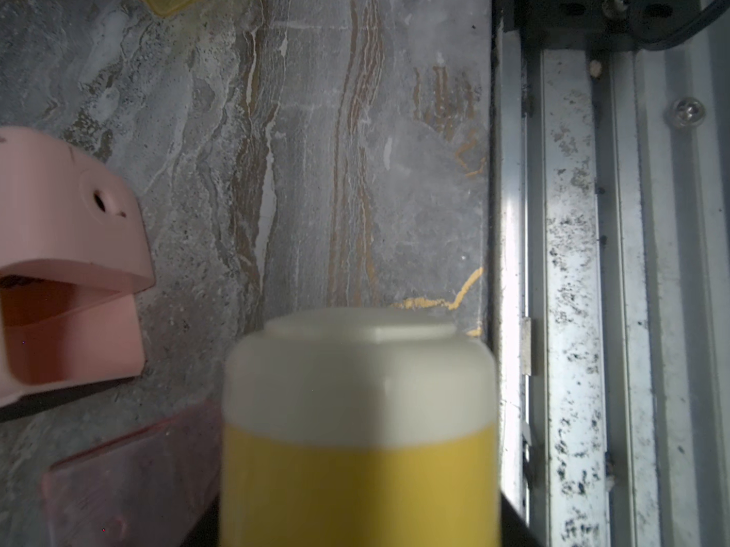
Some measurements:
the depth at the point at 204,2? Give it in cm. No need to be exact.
approximately 16 centimeters
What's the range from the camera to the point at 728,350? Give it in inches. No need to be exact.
approximately 5 inches
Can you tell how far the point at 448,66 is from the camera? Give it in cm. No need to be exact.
approximately 15 centimeters
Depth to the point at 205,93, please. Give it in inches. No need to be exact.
approximately 6 inches
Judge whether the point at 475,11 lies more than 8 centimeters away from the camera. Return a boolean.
true
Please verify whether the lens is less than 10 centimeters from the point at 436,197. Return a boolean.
false
